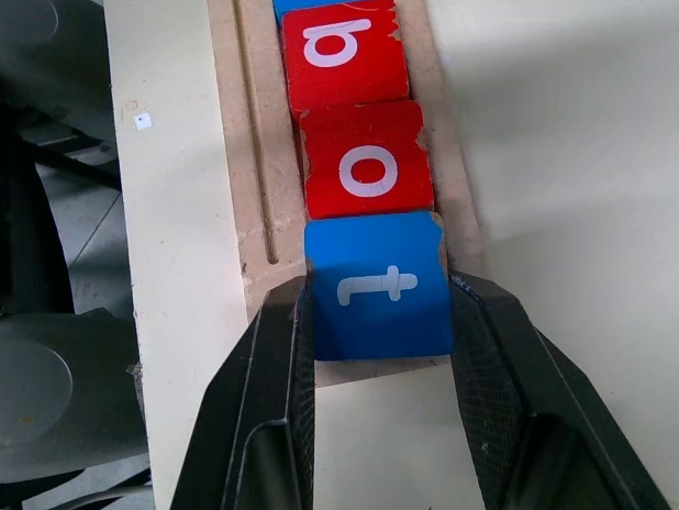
Figure out the depth difference between the wooden tray at 253,202 and the closer surface at 508,324
In centimeters, please. Return JSON.
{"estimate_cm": 5}
Need depth of the surface at 367,223 from the camera. In centimeters, please. Return JSON.
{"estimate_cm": 10}
Does the camera see the surface at 566,124 from a shorter distance than the surface at 502,453? Return JSON.
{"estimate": false}
depth from camera for the surface at 180,71
In centimeters, please. Return JSON.
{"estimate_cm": 14}
Report the point-to-point distance between the surface at 180,71 and the wooden tray at 253,202. In centimeters, please. Return JSON.
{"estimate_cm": 6}
The surface at 156,210: less than 19 cm from camera? Return JSON.
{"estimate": true}
So how far away from us is the surface at 565,141 in this picture? In centimeters, please. Return JSON.
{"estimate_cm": 12}
